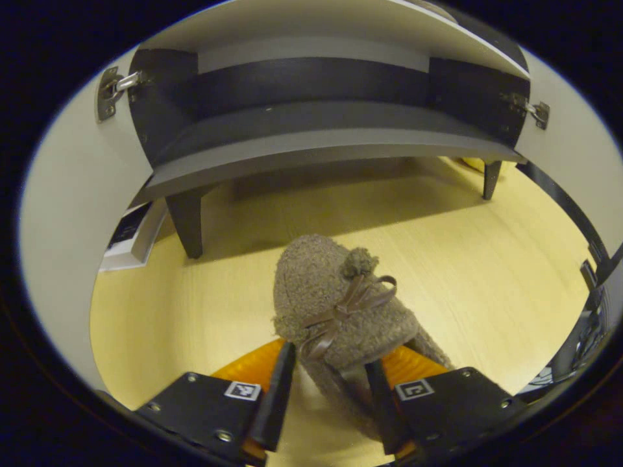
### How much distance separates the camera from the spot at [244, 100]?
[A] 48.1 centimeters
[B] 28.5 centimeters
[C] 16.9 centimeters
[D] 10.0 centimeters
B

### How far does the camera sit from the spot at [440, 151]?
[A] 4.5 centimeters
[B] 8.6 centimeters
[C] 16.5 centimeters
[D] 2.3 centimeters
C

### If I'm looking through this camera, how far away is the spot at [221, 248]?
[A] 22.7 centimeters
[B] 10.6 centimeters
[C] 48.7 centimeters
A

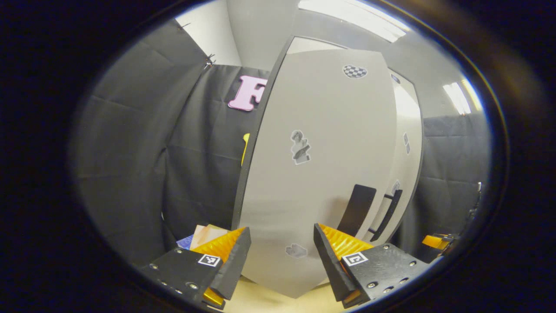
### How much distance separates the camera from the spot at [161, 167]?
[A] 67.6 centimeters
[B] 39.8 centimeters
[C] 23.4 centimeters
A

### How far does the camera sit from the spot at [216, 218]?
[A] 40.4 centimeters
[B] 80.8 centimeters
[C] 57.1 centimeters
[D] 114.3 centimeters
B

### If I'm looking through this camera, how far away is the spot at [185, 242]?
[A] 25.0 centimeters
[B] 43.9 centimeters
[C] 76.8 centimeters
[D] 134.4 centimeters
B

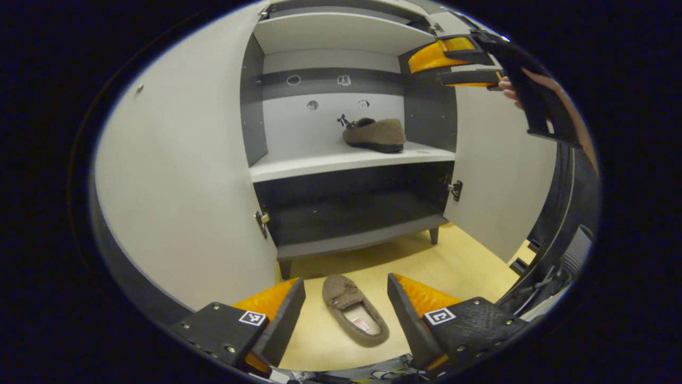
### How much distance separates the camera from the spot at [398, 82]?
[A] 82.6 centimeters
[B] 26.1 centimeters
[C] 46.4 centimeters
C

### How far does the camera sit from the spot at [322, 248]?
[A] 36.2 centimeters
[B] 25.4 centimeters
A

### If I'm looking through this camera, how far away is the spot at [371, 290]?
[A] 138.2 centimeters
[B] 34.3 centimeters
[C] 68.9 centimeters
B

